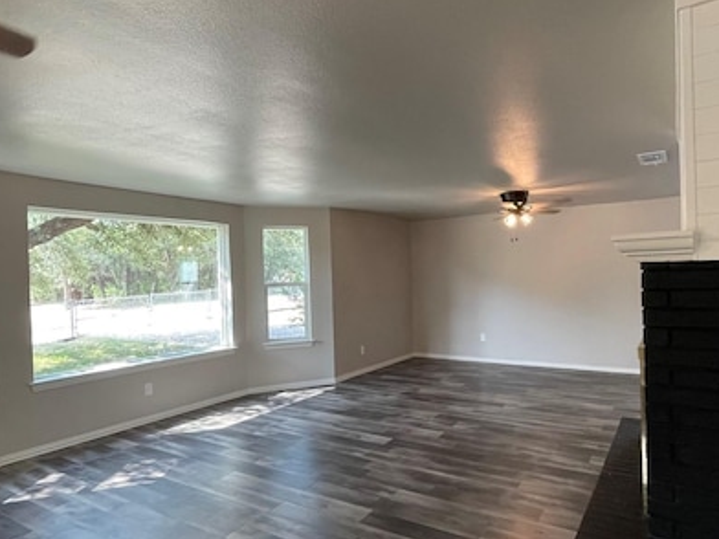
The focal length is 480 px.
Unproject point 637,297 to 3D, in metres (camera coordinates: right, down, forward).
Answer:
(3.67, 0.39, 6.16)

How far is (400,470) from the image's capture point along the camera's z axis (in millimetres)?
3457

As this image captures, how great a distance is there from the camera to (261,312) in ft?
19.8

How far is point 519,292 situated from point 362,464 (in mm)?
4344

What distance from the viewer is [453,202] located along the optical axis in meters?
6.01

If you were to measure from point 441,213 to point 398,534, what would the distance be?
5.13 meters

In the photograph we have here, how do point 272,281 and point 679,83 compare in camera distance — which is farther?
point 272,281

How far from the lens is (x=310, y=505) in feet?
9.79

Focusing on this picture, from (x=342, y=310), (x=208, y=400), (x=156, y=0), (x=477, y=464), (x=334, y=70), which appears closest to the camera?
(x=156, y=0)

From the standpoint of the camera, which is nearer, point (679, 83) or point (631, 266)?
point (679, 83)

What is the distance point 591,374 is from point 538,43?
5.46 meters

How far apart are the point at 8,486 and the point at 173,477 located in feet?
3.79

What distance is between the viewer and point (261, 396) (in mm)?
5781

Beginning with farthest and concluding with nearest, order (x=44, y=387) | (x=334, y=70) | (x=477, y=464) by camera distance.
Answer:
(x=44, y=387), (x=477, y=464), (x=334, y=70)

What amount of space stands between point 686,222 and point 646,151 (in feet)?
7.76

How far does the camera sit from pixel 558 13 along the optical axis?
5.52ft

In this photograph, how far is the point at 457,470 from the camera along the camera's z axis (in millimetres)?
3419

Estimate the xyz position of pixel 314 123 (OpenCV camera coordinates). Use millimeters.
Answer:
(-256, -841, 2812)

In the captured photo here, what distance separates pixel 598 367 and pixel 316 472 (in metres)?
4.69

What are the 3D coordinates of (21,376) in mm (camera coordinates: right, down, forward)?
(-2815, 905, 4065)

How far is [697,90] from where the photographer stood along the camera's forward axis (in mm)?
1605

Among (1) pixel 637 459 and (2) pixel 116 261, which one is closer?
(1) pixel 637 459

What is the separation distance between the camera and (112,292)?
4.83 meters
